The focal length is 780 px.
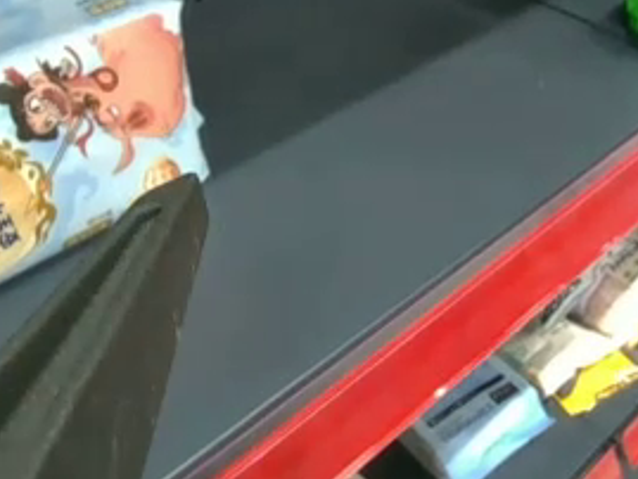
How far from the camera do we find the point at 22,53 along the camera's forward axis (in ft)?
1.09

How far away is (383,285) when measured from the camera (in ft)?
1.16

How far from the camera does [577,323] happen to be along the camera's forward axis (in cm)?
79.1

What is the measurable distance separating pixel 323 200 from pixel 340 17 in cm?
19.4

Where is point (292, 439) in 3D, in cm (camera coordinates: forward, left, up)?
(32.0, 0.9, -8.0)

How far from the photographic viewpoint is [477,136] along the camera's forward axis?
0.43 metres

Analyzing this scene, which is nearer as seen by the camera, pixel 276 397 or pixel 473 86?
pixel 276 397

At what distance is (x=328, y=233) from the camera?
1.265ft

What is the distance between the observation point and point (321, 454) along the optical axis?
0.33m

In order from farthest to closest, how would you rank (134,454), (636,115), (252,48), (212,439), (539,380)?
(539,380) > (252,48) > (636,115) > (212,439) > (134,454)

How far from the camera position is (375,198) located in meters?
0.40

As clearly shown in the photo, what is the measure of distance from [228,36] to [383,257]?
23.6 cm

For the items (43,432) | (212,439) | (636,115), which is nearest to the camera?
(43,432)

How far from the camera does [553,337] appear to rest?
30.11 inches

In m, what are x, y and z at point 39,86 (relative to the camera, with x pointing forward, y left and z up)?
(0.338, 0.110, 0.061)

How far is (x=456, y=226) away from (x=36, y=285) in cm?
19.6

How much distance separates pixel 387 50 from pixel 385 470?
16.01 inches

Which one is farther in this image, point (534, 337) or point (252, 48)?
point (534, 337)

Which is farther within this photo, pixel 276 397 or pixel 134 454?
pixel 276 397

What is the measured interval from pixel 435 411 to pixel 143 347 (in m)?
0.64

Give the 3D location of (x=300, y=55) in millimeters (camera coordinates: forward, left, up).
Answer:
(511, 10, 117)

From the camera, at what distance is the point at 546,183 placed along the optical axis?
0.39 meters
